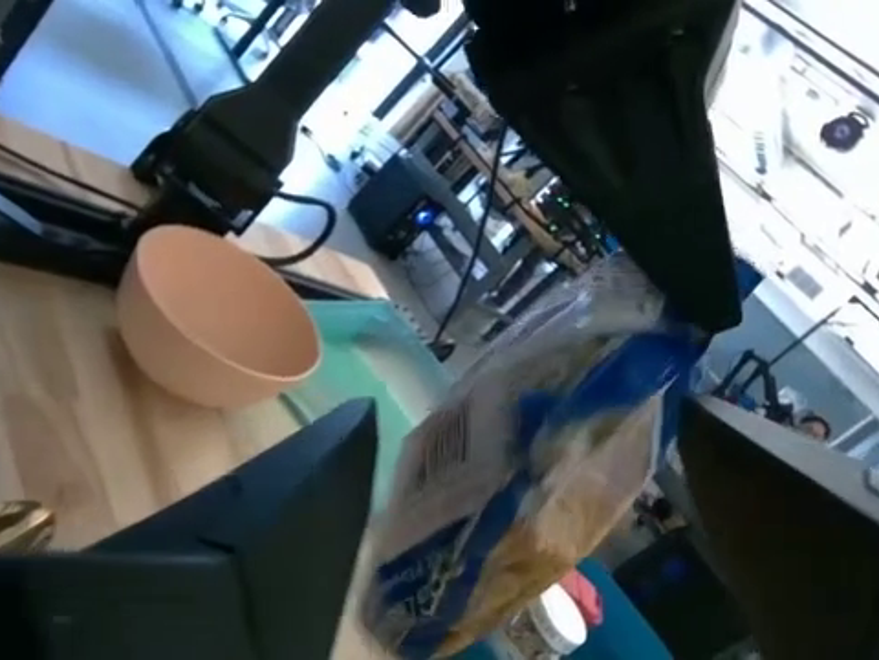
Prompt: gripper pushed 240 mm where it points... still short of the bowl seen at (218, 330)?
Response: Yes.

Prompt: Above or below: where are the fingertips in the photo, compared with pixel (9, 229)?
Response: Below.

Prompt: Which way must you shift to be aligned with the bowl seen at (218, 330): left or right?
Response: Left.

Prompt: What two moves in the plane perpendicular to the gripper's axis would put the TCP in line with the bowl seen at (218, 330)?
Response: Left: 229 mm, down: 119 mm.

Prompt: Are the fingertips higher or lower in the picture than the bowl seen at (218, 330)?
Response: Lower.

